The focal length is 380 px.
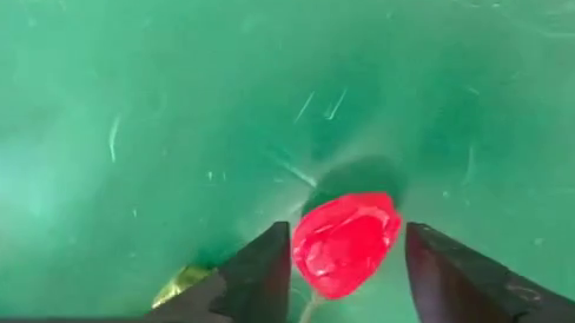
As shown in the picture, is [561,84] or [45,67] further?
[45,67]

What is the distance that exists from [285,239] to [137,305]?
0.10 m

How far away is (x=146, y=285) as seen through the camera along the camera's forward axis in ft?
0.52

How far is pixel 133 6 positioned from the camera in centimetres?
12.3

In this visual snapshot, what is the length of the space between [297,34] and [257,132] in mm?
34

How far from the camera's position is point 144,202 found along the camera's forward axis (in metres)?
0.14

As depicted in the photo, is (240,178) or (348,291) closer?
(348,291)

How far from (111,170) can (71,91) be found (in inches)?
1.18

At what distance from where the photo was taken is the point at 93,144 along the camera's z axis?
0.462 feet

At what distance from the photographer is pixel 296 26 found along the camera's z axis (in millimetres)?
115

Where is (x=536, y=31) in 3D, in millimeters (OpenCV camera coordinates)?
(71, -37, 104)

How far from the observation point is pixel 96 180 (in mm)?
146

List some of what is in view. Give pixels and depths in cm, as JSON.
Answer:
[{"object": "small red berry", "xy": [344, 244], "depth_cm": 10.7}]

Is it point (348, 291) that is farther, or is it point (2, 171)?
point (2, 171)

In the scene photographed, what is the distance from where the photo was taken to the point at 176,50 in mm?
124

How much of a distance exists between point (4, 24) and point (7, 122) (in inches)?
1.34

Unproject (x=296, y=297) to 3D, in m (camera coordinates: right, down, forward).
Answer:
(0.004, 0.053, 0.147)

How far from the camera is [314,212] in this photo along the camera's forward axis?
11.4 centimetres
